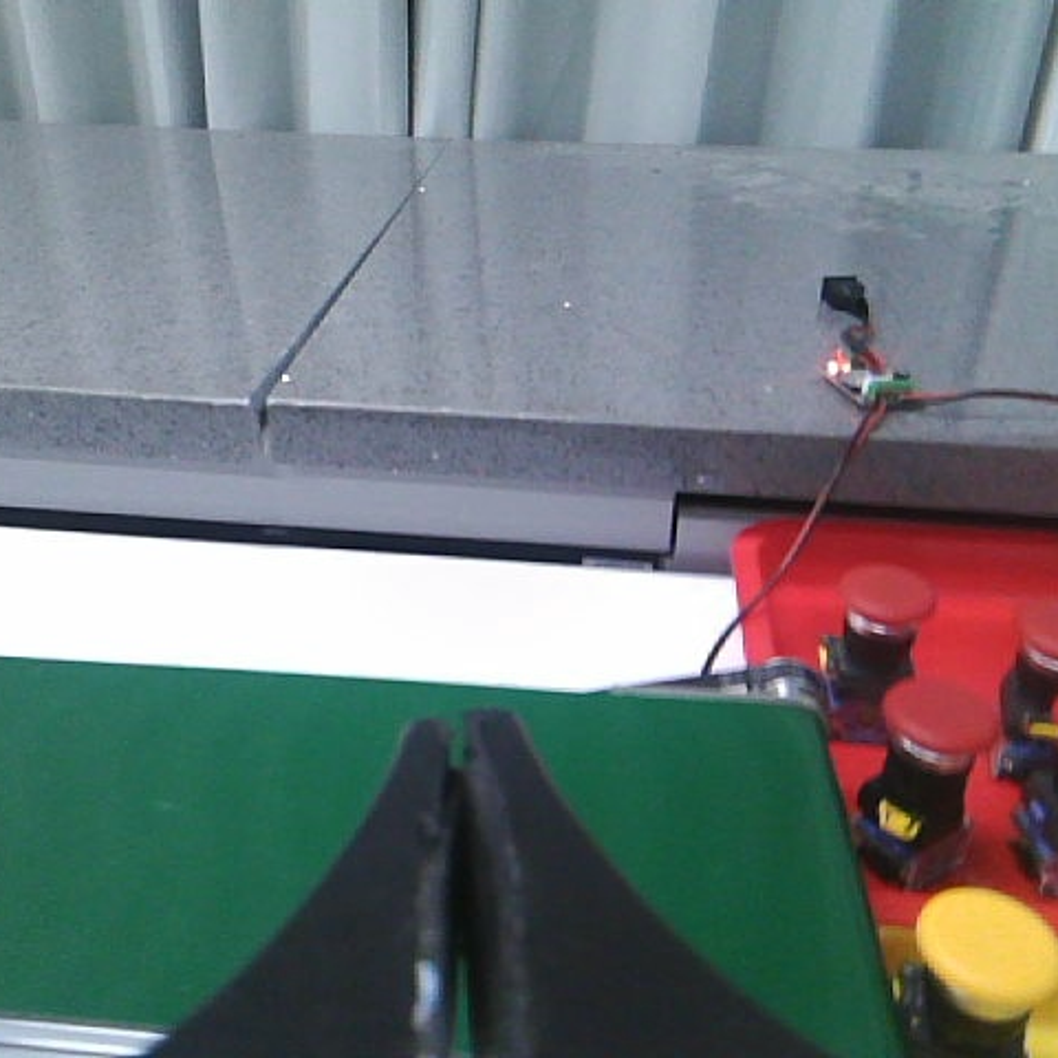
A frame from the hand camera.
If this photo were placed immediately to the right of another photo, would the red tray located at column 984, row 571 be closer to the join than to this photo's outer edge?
No.

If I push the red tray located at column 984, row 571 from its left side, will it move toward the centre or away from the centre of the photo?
Away from the centre.

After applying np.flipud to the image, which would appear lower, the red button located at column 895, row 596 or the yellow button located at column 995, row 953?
The red button.

